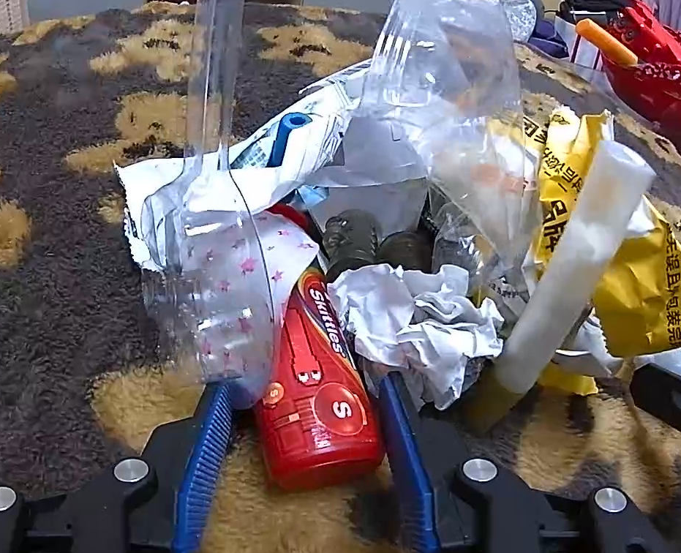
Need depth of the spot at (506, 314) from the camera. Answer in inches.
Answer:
Around 4.7 inches.
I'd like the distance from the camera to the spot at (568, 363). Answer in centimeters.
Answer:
Around 12.6 centimeters.
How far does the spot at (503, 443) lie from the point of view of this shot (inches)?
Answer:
Around 5.4 inches.
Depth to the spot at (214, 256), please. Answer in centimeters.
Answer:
Around 11.3 centimeters.
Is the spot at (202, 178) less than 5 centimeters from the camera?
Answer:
No.
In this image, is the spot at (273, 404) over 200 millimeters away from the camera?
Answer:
No.
